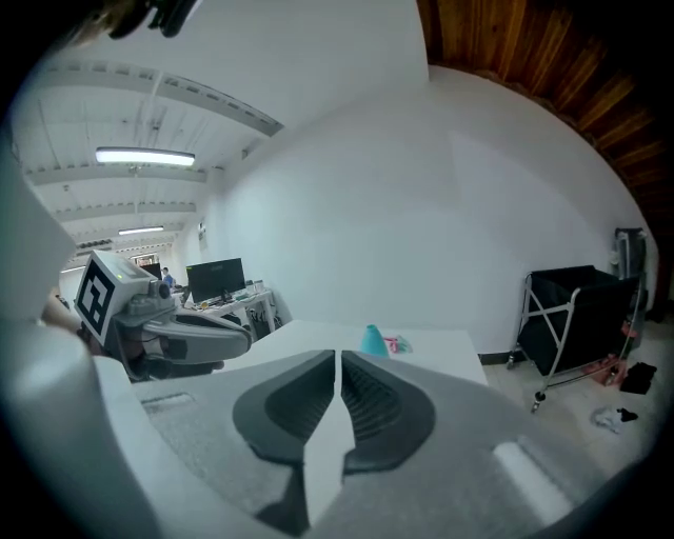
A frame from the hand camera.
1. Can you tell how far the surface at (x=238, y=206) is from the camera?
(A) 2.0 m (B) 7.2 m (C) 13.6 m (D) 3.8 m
A
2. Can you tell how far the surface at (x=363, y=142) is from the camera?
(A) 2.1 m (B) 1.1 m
B
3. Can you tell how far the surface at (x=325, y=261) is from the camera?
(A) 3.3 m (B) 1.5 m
B
